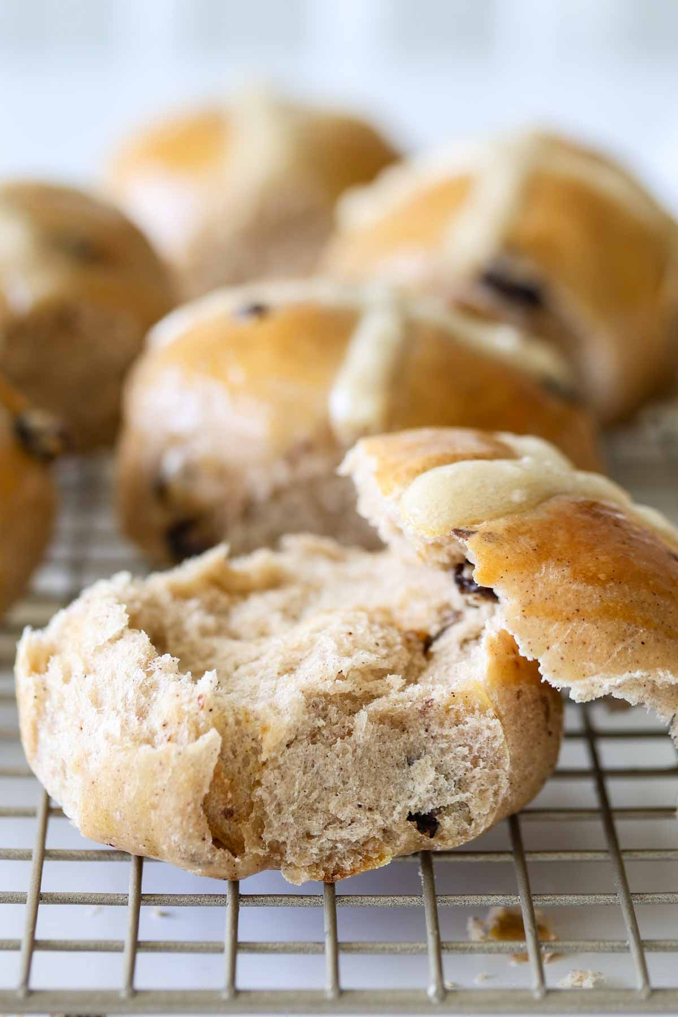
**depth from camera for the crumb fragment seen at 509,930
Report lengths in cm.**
27.5 cm, roughly.

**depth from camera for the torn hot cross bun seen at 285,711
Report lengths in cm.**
26.7 cm, roughly.

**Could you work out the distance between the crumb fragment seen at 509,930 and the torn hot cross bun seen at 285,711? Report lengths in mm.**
About 45 mm apart.

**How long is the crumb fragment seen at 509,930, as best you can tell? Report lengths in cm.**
Looks like 1.2 cm.

